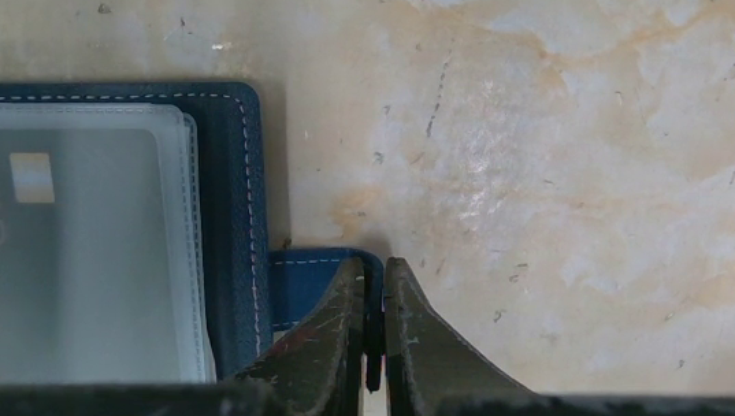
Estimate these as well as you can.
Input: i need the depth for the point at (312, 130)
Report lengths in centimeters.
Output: Approximately 14.4 cm.
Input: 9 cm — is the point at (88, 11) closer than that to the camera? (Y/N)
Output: N.
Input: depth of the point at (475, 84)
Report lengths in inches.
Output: Approximately 5.7 in.
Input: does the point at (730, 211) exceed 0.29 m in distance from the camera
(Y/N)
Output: N.
